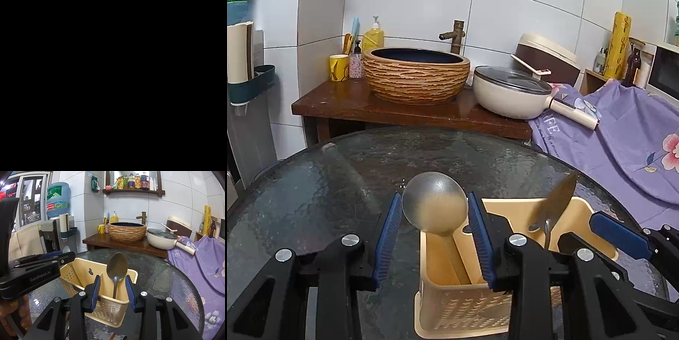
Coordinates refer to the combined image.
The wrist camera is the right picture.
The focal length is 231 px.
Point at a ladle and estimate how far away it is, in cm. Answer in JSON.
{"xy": [435, 204], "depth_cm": 11.4}
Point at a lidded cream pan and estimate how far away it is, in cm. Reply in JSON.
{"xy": [511, 93], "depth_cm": 65.5}
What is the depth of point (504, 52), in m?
1.019
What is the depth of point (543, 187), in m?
0.431
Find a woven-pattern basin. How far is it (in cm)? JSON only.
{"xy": [416, 76], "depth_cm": 64.7}
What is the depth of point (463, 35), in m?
0.926
